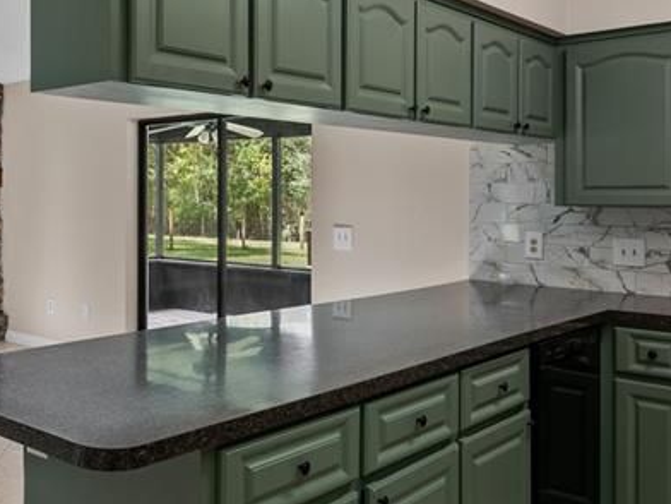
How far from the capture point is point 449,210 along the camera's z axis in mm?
4204

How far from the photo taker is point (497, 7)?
10.8ft

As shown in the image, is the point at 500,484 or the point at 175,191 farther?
the point at 175,191

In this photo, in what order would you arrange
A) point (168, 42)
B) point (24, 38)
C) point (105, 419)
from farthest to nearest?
point (24, 38) > point (168, 42) > point (105, 419)

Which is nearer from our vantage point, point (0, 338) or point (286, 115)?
point (286, 115)

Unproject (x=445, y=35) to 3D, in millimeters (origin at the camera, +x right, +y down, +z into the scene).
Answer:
(396, -818, 3062)

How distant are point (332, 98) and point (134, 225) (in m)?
3.88

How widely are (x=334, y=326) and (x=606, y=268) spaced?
1.68 metres

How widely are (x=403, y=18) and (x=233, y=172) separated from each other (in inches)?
117

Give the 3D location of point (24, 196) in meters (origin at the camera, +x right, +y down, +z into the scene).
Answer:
(-2.83, -0.51, 6.97)

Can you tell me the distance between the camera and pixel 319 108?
96.2 inches

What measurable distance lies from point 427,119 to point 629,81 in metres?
1.18

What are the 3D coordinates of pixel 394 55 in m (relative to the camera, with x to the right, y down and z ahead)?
(0.19, -0.68, 2.77)

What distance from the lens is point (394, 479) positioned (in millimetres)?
2083

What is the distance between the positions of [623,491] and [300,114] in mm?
1962

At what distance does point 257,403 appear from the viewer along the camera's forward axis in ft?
5.57

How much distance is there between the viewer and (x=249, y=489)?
164 centimetres

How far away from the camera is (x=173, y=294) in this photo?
6273 mm

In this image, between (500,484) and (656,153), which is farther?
(656,153)

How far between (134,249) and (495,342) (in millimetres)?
4071

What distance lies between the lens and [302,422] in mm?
1777

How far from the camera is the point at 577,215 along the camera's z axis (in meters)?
3.97

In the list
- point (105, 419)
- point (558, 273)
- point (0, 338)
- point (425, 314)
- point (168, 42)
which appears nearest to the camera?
point (105, 419)
